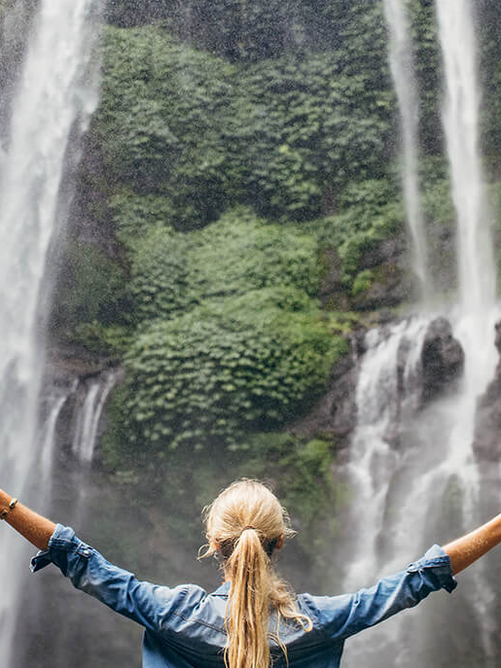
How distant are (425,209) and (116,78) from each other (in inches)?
144

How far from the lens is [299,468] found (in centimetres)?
868

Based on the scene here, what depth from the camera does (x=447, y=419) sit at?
329 inches

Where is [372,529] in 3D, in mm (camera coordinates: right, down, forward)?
(1045, 1679, 8255)

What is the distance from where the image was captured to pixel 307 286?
974 centimetres

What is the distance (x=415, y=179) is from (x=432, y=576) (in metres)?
8.66

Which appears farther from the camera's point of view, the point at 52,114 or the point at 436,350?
the point at 52,114

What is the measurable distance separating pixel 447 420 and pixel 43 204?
470 cm

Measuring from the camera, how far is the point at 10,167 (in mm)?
9969

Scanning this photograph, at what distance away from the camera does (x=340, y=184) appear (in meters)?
10.2

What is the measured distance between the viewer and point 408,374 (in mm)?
8645

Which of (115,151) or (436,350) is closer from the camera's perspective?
(436,350)

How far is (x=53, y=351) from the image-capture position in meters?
9.54

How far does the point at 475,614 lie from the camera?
7.72 metres

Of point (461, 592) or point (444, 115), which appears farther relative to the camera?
point (444, 115)

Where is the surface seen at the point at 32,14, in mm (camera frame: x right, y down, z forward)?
(-2358, -3464, 10356)

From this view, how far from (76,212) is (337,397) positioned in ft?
11.2

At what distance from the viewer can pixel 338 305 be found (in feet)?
31.6

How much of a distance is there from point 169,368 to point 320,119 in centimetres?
335

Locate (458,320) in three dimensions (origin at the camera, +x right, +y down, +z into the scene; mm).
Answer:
(1966, -129, 9065)

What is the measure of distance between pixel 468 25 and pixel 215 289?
4033mm
